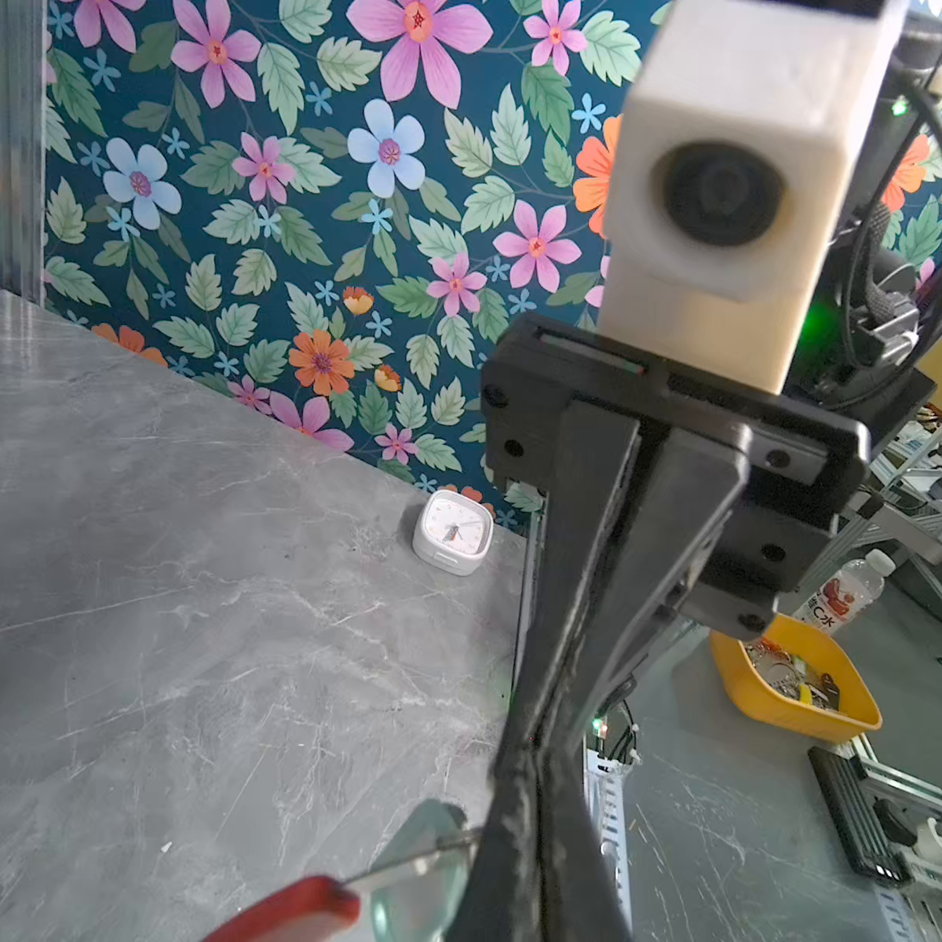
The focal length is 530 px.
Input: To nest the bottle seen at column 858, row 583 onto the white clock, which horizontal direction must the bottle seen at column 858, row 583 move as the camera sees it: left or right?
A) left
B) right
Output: A)
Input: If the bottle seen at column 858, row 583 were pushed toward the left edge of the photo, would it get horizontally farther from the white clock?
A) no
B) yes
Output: A)
